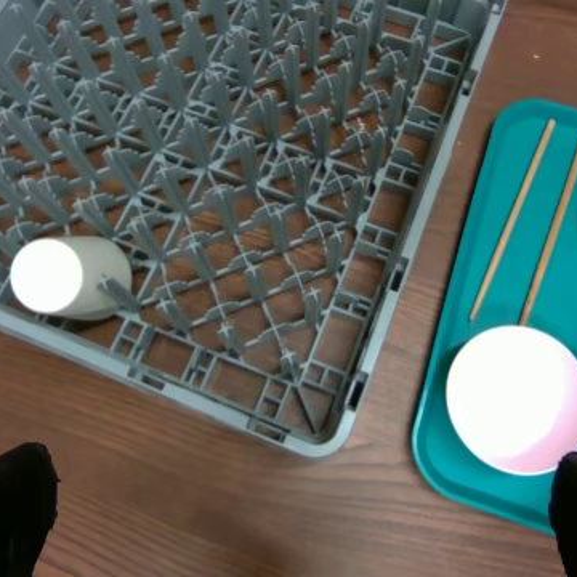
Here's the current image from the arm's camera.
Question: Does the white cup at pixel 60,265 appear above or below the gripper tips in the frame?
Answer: above

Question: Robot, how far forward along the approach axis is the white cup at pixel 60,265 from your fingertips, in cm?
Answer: approximately 29 centimetres

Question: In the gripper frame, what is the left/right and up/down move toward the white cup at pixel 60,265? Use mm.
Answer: left 186 millimetres and down 83 millimetres

